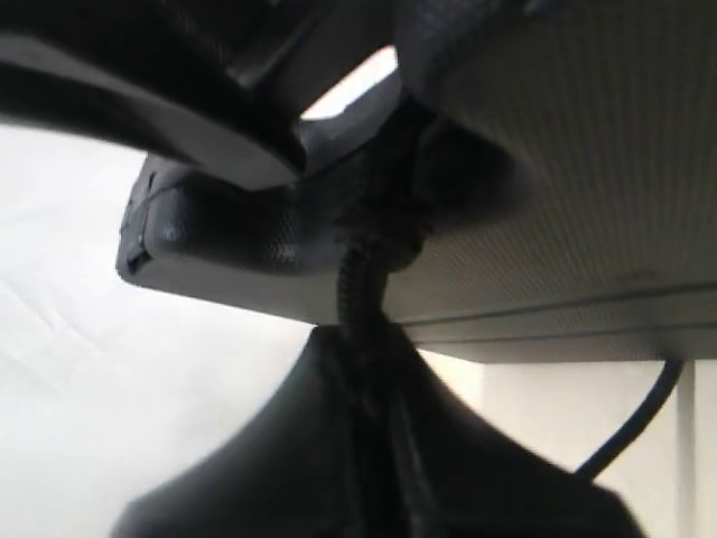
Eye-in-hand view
Q: is the spot at pixel (412, 494) closer than 10cm to the camera
Write 1 for yes and 0 for no.
A: 1
Q: Using depth, how far is the spot at pixel (443, 267) from the spot at pixel (90, 480)?
A: 38.3cm
Q: Is it the spot at pixel (501, 175) or the spot at pixel (90, 480) that's farther from the camera?
A: the spot at pixel (90, 480)
Q: For the spot at pixel (393, 371) and the spot at pixel (208, 346), which is farther from the camera?
A: the spot at pixel (208, 346)
Q: How far is the spot at pixel (379, 40) from where the picture was taken?
A: 9.7cm
Q: Can you tell how far the spot at pixel (443, 267) is from the camera?
A: 14.4cm
Q: Tell me the distance between the spot at pixel (501, 175) and the spot at pixel (379, 40).
A: 3.2cm
